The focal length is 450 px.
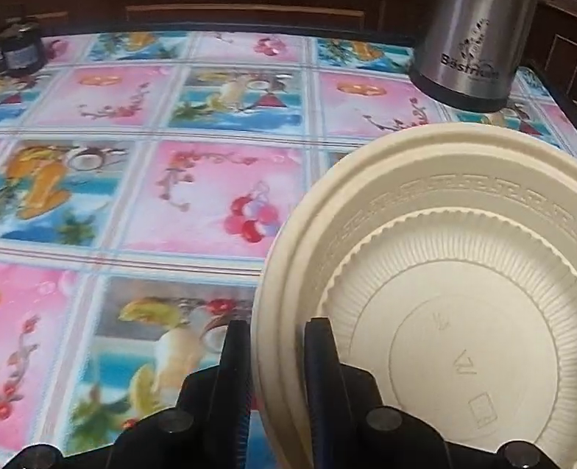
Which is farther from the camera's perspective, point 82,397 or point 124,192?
point 124,192

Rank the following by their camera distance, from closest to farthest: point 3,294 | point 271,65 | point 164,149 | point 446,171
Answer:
point 446,171 → point 3,294 → point 164,149 → point 271,65

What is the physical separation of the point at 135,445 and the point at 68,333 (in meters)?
0.205

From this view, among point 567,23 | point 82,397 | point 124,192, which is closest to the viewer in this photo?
point 82,397

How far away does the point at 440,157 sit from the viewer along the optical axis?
0.152 m

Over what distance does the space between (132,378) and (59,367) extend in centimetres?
4.5

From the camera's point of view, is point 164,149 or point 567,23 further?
point 567,23

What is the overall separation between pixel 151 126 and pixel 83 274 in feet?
0.573

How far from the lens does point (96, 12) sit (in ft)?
3.662

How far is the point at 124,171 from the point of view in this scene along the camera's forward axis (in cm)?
35.0

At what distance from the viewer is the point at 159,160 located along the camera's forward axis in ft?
1.183

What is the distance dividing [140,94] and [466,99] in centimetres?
34.8

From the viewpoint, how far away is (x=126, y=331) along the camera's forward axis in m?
0.250

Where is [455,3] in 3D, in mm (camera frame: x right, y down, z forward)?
(173, -233, 397)

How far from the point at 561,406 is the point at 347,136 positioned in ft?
1.021

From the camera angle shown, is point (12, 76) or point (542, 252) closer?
point (542, 252)

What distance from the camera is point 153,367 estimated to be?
9.32 inches

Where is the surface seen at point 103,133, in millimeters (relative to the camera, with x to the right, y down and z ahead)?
(-169, -91, 384)

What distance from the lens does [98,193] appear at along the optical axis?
330 mm

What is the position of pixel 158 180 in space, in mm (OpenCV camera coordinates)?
(-101, -42, 343)

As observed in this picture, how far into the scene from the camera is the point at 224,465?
70mm

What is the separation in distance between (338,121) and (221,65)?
6.46 inches

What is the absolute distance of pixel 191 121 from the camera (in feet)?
1.333
